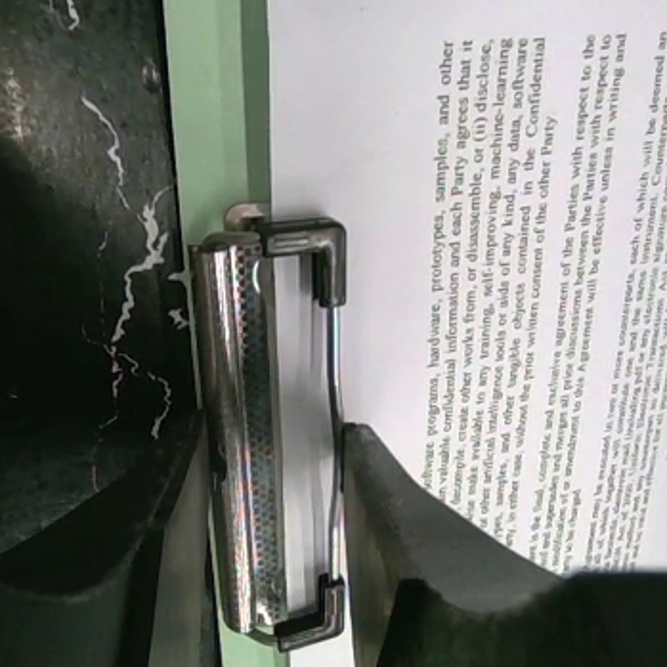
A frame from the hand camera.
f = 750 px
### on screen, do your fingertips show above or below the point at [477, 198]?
below

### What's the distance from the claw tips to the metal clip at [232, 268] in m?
0.04 metres

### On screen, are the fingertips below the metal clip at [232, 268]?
yes

